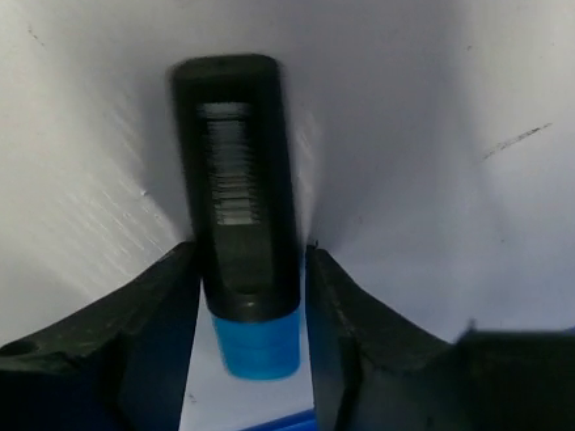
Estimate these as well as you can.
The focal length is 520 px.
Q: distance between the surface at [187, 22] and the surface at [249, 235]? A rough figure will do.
I'd say 0.05 meters.
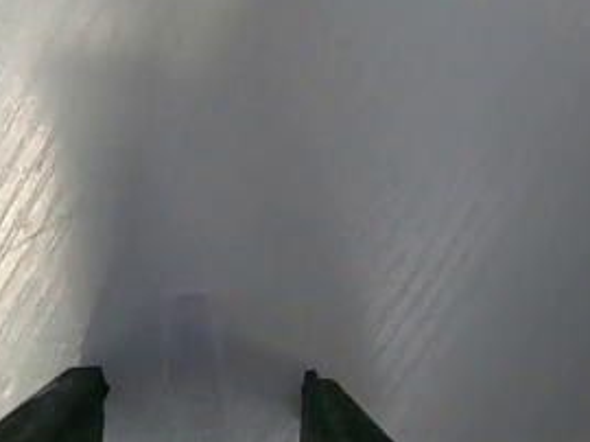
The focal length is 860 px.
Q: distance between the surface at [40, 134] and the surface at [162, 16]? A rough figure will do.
I'd say 0.03 meters.
